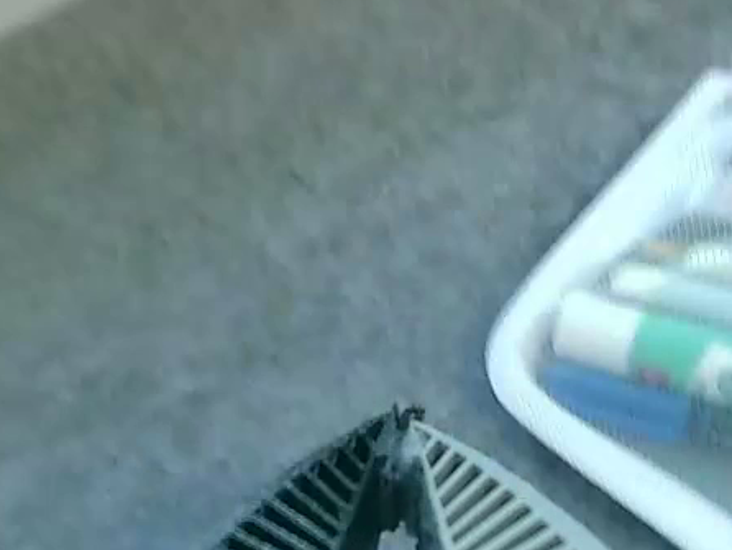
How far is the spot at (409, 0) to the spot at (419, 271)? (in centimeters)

15.6

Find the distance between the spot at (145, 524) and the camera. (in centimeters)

25.1

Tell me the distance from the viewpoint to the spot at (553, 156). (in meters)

0.272

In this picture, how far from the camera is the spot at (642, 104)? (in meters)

0.270

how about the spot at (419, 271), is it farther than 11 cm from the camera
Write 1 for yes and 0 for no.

1

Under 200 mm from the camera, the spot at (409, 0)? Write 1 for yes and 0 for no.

0

